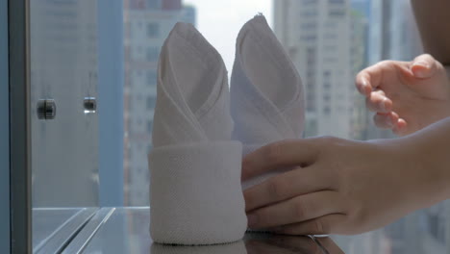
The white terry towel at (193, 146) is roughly 7 centimeters across.
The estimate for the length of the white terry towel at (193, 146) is 18 centimeters.
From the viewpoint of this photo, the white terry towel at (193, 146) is 63 centimeters away.
